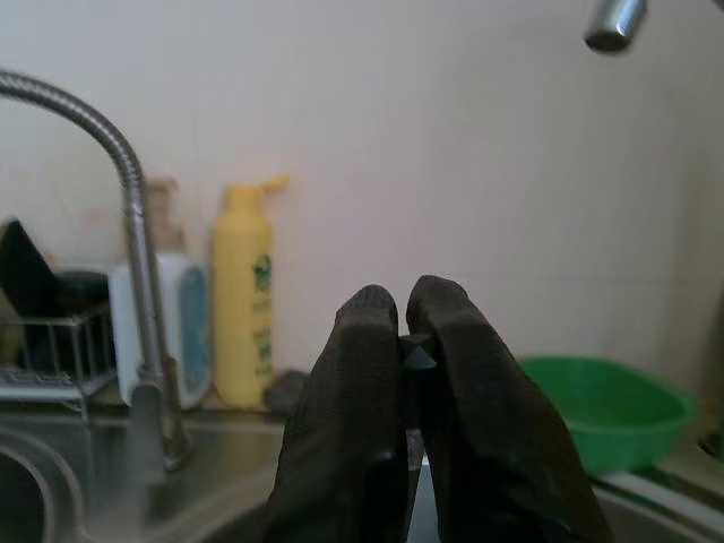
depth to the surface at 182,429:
355mm
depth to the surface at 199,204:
447mm
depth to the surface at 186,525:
297mm
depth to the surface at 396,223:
450mm
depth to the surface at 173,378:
348mm
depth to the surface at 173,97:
430mm
